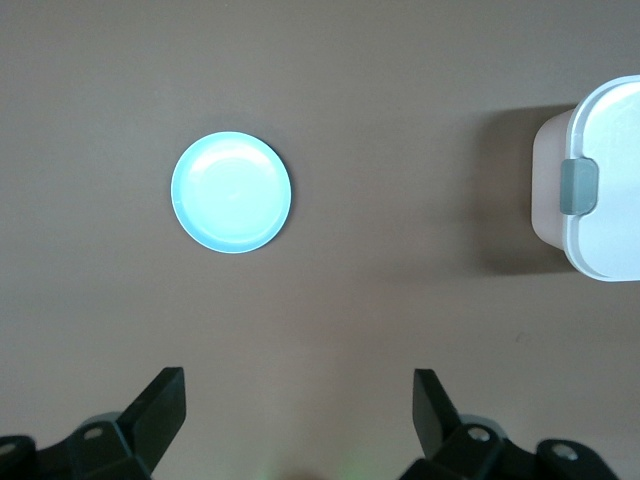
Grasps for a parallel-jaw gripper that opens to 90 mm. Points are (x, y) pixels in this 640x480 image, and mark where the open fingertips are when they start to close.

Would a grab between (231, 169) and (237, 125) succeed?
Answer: Yes

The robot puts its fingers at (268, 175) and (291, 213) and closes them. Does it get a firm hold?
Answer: No

